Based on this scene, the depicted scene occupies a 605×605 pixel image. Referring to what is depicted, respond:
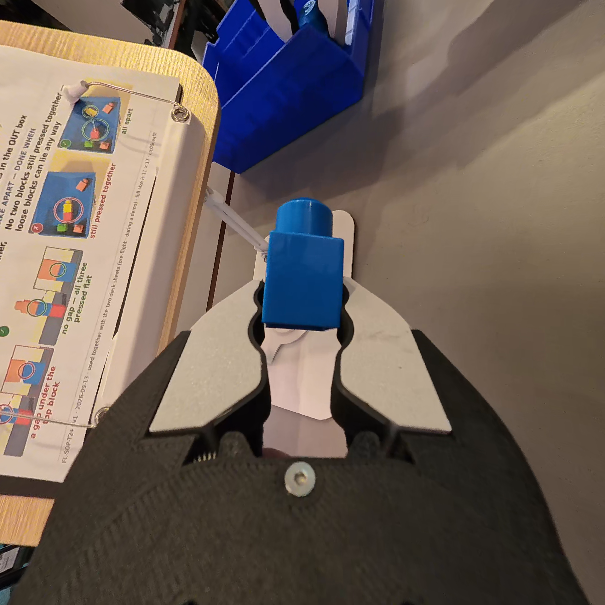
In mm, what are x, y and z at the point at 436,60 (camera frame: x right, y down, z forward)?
(132, -238, 249)

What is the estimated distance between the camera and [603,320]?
5.62 inches

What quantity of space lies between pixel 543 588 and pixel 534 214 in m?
0.209

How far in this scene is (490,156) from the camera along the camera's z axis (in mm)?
199

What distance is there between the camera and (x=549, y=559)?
0.043 metres

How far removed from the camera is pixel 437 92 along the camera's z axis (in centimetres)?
24.2

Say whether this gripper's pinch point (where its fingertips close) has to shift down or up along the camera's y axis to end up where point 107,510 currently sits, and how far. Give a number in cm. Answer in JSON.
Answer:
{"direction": "down", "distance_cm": 5.0}

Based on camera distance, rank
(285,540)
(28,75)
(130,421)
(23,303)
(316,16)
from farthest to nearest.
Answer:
1. (316,16)
2. (28,75)
3. (23,303)
4. (130,421)
5. (285,540)

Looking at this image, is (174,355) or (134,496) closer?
(134,496)

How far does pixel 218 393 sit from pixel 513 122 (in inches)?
10.81

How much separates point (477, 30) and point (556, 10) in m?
0.056

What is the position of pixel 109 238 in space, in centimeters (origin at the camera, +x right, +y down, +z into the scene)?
(-12.9, -4.3, 17.0)

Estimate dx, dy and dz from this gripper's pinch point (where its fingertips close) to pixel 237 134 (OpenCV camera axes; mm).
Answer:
(-96, -238, 233)

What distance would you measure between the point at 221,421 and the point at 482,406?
0.222 feet

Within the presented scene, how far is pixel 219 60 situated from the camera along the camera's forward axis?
18.23 inches

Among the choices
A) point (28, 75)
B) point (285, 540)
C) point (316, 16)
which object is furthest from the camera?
point (316, 16)

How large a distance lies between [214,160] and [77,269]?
357 millimetres

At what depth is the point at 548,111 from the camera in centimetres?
18.0

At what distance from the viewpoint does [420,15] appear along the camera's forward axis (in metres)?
0.273

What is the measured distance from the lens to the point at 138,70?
0.192m

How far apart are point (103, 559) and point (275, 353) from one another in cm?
26.8

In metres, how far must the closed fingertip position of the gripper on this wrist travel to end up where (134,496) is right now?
0.110

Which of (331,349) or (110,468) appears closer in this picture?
(110,468)

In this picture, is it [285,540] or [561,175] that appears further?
[561,175]

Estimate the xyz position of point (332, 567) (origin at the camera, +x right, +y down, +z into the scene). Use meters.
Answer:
(0.005, 0.041, 0.039)

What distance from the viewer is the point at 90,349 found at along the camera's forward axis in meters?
0.158

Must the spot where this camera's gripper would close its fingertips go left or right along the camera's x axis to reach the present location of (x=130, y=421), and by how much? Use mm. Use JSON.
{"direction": "left", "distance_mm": 42}
